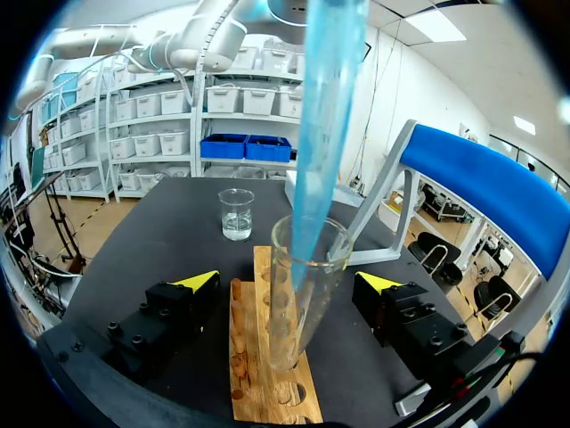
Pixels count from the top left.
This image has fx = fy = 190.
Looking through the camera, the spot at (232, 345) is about 16cm away.
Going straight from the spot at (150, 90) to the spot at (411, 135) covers 254cm.
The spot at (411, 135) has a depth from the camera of 22cm.
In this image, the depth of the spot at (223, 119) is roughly 190cm.
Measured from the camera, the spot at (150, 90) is 143cm away.
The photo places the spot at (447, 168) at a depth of 16cm.
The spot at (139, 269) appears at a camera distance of 23cm.
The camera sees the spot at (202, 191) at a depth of 51cm.
